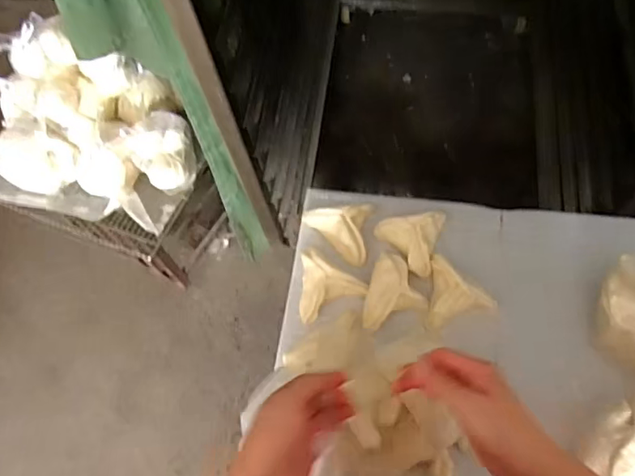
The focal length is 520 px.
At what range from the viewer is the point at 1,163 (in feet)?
3.806

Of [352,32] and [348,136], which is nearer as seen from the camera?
[348,136]

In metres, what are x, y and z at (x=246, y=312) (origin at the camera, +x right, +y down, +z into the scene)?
(-0.196, 0.206, 1.473)

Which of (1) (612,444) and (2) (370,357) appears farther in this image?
(2) (370,357)

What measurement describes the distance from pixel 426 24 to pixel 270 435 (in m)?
1.733

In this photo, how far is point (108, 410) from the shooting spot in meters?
1.347

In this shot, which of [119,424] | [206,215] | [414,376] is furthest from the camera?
[206,215]

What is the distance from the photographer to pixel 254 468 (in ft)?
1.181

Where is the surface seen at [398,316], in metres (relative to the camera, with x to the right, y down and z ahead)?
(0.115, 0.110, 0.730)

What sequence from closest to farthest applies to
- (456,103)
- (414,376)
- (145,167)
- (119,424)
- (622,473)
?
(414,376)
(622,473)
(145,167)
(119,424)
(456,103)

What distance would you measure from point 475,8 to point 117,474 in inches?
69.53

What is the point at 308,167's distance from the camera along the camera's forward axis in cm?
146.1

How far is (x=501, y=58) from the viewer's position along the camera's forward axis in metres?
1.752

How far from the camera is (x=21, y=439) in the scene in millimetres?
1380

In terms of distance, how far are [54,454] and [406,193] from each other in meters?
1.204

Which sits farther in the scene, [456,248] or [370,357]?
[456,248]

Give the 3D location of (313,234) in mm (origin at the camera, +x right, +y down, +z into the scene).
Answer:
(-5, -6, 823)

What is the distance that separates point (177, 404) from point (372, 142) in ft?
3.056

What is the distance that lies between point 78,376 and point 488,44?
5.362 ft

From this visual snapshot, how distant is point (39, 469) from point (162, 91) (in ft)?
3.207

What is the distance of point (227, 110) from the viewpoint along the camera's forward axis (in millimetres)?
866

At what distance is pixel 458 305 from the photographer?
2.384 ft

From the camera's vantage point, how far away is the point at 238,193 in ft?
4.116
